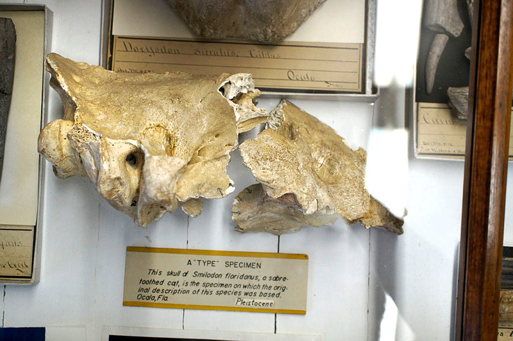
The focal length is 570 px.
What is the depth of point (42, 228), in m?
0.478
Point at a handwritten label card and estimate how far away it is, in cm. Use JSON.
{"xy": [248, 60], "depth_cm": 47.1}
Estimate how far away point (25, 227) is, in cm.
47.4
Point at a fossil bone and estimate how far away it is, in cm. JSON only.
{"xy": [147, 134], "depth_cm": 39.6}
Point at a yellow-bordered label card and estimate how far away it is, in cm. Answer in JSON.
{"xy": [215, 280], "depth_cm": 47.3}
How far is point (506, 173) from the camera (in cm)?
38.3
